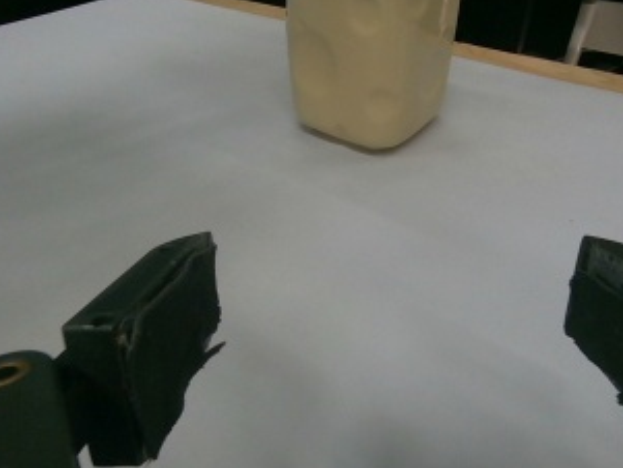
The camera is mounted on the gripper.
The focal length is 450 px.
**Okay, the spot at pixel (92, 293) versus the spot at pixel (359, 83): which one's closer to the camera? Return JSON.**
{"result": "spot at pixel (92, 293)"}

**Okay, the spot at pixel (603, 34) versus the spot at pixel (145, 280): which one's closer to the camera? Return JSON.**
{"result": "spot at pixel (145, 280)"}

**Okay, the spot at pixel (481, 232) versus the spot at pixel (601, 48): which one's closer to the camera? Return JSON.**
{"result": "spot at pixel (481, 232)"}

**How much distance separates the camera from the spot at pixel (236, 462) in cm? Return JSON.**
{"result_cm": 14.4}

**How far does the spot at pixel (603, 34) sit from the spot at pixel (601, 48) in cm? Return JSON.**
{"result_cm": 4.7}

